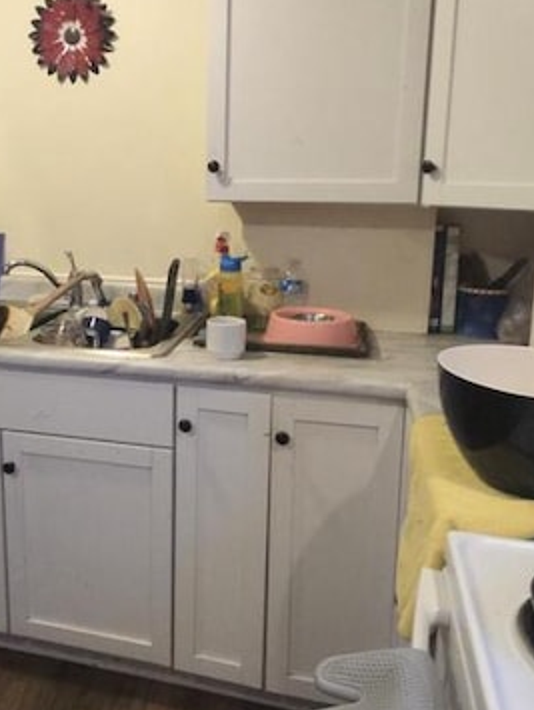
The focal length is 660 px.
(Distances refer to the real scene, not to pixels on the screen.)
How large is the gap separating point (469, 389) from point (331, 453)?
649 millimetres

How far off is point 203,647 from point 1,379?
0.87 m

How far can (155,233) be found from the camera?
2.15m

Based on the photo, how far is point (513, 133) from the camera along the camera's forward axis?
1536mm

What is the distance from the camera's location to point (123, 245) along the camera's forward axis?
217 centimetres

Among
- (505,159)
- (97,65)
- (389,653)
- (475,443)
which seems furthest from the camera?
(97,65)

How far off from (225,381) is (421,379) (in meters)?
0.44

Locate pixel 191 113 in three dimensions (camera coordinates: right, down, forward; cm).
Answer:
(-26, -78, 204)

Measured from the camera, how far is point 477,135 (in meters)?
1.60

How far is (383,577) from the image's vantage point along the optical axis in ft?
5.59

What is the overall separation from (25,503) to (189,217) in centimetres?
103

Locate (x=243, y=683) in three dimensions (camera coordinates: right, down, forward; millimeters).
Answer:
(-87, 828, 1784)

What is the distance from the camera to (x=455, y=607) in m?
0.83

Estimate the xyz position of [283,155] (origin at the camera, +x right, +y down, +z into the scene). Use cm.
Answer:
(3, -54, 173)

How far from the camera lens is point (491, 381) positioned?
51.5 inches

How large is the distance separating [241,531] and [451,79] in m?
1.20

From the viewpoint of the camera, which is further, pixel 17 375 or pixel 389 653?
pixel 17 375

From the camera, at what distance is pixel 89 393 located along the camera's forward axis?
63.7 inches

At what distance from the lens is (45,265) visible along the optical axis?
2.21 m

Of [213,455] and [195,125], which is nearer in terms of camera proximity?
[213,455]

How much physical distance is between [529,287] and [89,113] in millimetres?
1428

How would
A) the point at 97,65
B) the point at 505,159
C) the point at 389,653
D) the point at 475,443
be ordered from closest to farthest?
the point at 389,653 → the point at 475,443 → the point at 505,159 → the point at 97,65

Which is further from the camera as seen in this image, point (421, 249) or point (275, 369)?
point (421, 249)
